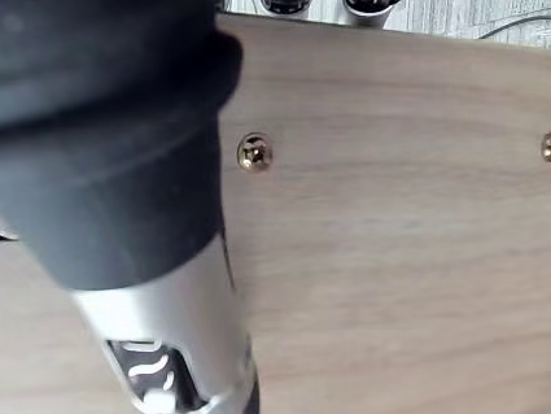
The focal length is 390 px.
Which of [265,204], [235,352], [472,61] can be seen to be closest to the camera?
[235,352]

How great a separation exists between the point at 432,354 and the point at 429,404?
1.7cm

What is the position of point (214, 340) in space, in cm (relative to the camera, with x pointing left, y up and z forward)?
(1.2, -2.6, 7.5)

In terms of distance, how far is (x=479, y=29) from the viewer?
807 millimetres

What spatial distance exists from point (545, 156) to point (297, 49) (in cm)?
9.3

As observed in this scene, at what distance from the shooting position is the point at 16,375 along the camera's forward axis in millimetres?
90

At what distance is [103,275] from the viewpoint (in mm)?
58

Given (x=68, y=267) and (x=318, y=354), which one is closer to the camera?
(x=68, y=267)

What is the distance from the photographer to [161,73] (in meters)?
0.047

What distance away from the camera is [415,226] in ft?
0.407

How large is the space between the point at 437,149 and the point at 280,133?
0.051 m

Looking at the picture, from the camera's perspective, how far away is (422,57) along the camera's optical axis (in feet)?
0.407

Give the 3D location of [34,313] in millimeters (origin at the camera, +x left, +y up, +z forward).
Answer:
(57, -25, 88)

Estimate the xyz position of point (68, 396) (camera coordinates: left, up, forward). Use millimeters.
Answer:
(51, -47, 93)

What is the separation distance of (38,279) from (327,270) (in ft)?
0.250

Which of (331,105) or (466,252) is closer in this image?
(331,105)

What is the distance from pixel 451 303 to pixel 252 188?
8.0cm

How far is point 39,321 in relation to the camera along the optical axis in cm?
8.9

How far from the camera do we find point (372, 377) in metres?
0.128

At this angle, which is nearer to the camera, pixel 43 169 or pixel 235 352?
pixel 43 169

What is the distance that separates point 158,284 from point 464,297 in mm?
113

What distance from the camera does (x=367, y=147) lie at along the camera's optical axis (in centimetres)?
11.8

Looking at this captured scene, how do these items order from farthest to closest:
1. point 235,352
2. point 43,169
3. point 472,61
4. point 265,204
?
point 472,61
point 265,204
point 235,352
point 43,169
